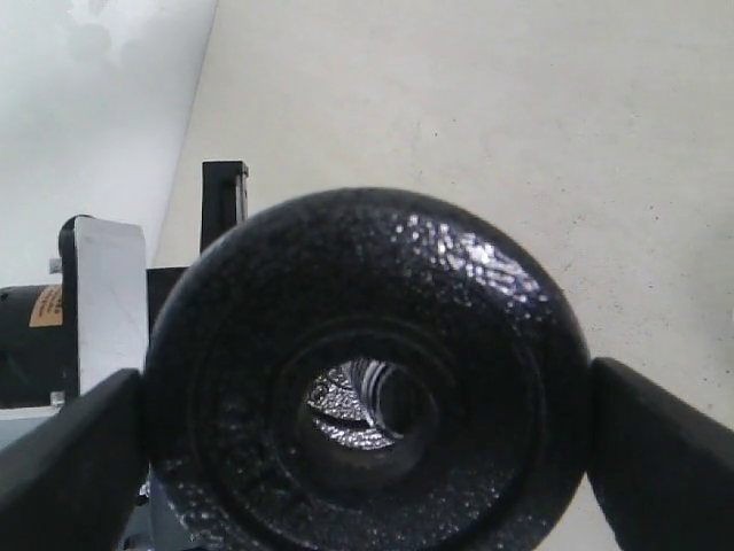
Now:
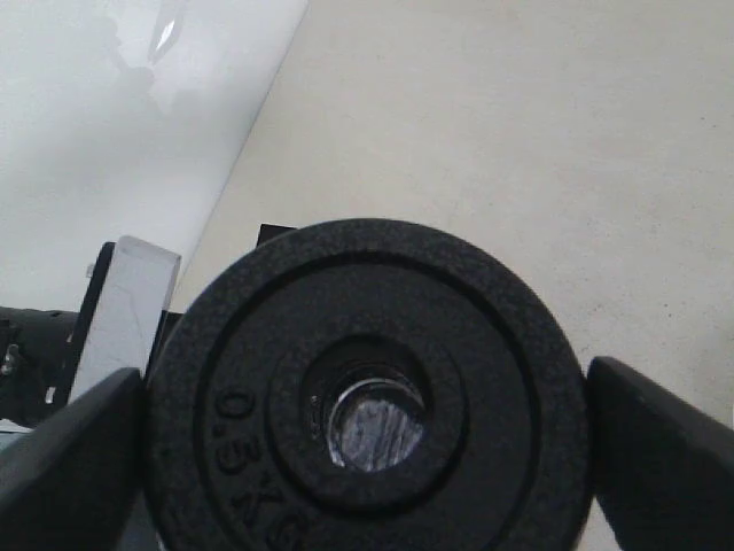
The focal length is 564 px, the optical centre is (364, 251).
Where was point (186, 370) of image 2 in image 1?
moved
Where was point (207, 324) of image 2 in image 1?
moved
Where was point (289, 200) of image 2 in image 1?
[249, 146]
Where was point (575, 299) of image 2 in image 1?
[553, 213]
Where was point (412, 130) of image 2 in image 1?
[364, 49]
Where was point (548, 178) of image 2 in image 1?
[513, 81]
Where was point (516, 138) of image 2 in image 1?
[474, 40]
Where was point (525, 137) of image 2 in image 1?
[484, 37]
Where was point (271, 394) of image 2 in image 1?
moved
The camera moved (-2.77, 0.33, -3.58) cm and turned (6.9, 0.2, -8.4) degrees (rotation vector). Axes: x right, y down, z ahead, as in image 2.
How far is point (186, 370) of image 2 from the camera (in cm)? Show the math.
Match in image 1: it moved, so can't triangulate
Depth ~ 11.2 cm
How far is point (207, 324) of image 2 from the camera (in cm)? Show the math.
Match in image 1: it moved, so can't triangulate
Depth ~ 11.5 cm
